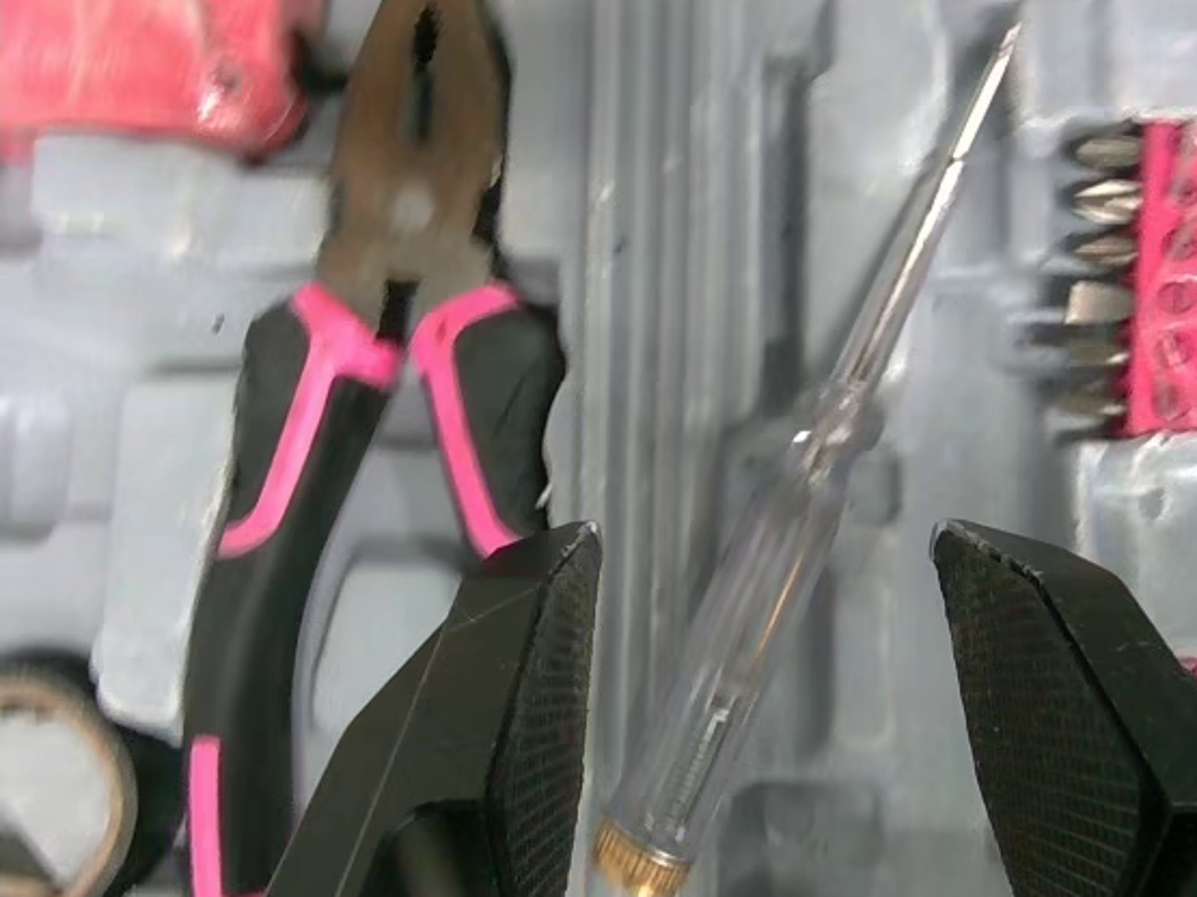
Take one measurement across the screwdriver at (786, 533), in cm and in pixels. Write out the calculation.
Real size ≈ 13.3 cm
Edges: (626, 890), (1017, 21)
Size in the image = √((1017 − 626)² + (890 − 21)²) = 953 px
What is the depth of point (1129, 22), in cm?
12.2
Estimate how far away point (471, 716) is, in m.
0.066
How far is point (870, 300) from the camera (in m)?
0.122
